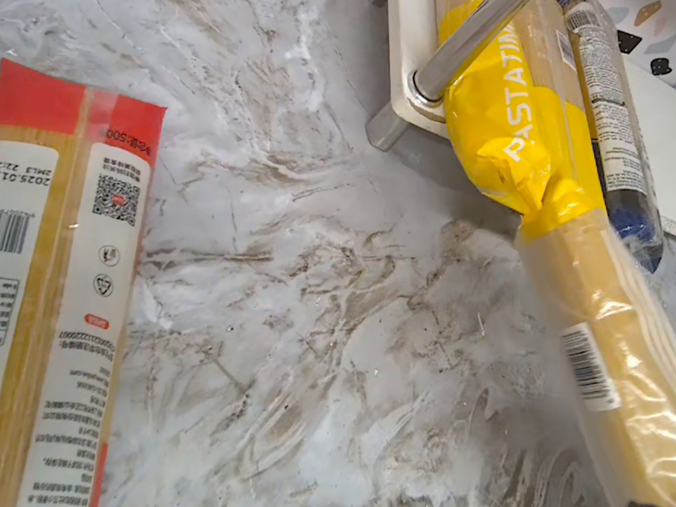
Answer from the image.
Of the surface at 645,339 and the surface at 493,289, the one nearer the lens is the surface at 645,339.
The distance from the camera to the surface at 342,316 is 36.7 centimeters.
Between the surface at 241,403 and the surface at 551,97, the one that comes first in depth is the surface at 241,403.
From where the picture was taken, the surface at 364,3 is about 50.3 centimeters away.
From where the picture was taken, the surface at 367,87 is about 46.2 centimeters away.
